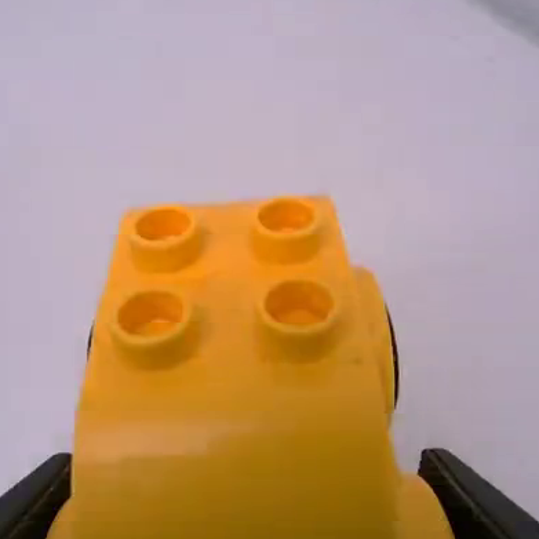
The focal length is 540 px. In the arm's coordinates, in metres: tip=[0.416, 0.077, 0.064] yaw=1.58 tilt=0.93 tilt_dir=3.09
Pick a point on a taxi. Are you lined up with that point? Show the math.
Taxi: at (235, 418)
Spot straight below the gripper: (256, 483)
Offset right in the picture ≈ -0.006 m
Offset up in the picture ≈ 0.001 m
Picture right, in the arm's axes = (cos(yaw), sin(yaw)) = (cos(1.58), sin(1.58)) = (-0.009, 1.000)
Picture up, in the arm's axes = (-sin(yaw), cos(yaw)) = (-1.000, -0.009)
Move = offset right × picture right + offset up × picture up = -0.006 × (-0.009, 1.000) + 0.001 × (-1.000, -0.009) = (-0.001, -0.006) m
Goal = tip + move = (0.416, 0.077) + (-0.001, -0.006) = (0.415, 0.071) m
Distance to move = √((-0.001)² + (-0.006)²) = 0.006 m
Lined up (within 0.02 m)? 0.006 < 0.02, so yes
